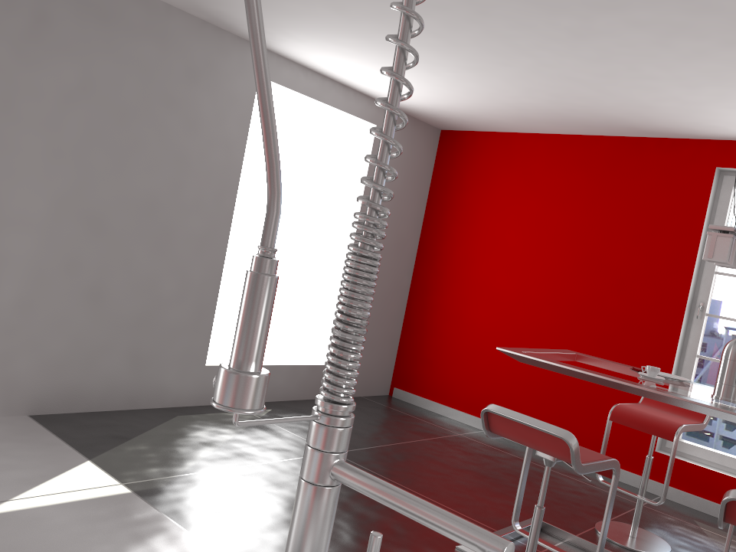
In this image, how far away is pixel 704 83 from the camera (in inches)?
148

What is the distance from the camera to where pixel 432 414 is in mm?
6093

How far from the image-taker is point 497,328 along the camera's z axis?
587 centimetres

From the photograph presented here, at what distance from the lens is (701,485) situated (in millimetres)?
4703

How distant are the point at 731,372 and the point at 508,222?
318 cm

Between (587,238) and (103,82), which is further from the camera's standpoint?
(587,238)

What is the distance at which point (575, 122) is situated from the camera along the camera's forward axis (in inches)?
205

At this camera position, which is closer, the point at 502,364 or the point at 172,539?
the point at 172,539

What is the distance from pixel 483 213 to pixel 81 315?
11.4 ft

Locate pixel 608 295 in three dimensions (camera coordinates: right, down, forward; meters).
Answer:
(1.87, 0.16, 5.27)

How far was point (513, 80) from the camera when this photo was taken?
440 cm

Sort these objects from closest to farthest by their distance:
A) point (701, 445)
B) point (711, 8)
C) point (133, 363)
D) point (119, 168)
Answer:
1. point (711, 8)
2. point (119, 168)
3. point (133, 363)
4. point (701, 445)

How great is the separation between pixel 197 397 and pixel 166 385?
11.4 inches

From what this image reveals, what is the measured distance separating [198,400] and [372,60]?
2.68m

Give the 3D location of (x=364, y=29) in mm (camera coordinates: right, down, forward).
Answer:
(-22, -1442, 3985)

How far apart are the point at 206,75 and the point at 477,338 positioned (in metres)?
3.14

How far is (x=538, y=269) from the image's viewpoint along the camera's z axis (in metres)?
5.67

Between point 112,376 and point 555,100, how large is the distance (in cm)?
349

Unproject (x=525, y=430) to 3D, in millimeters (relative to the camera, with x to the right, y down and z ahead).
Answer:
(578, 569, 2486)

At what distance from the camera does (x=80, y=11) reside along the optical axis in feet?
12.7

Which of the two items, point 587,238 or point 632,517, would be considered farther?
point 587,238

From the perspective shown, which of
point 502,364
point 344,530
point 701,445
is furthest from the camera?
point 502,364

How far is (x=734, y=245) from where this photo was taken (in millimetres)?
2900
